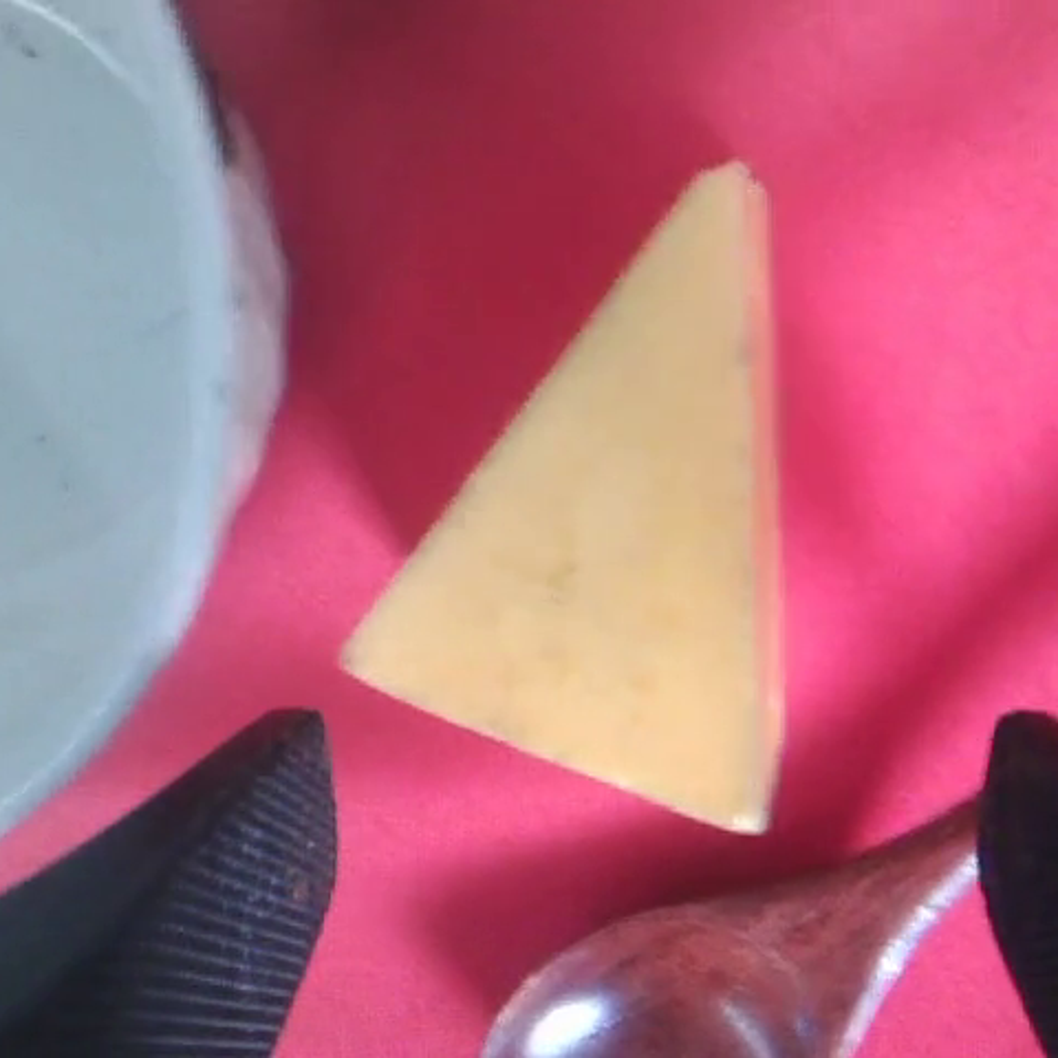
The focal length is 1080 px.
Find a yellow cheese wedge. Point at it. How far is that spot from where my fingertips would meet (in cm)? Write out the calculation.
Where the fingertips would meet: pixel (668, 790), depth ≈ 12.0 cm
Yellow cheese wedge: pixel (583, 611), depth ≈ 11.4 cm
Ahead = object depth - fingertip depth = 11.4 - 12.0 = -0.6 cm
Right of the fingertips ≈ -0.9 cm
Down from the fingertips ≈ -2.0 cm
Straight-line distance = √(ahead² + right² + down²) = √((-0.6)² + (-0.9)² + (-2.0)²) = 2.3 cm
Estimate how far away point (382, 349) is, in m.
0.146
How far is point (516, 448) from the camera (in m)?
0.113
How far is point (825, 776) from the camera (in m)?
0.148
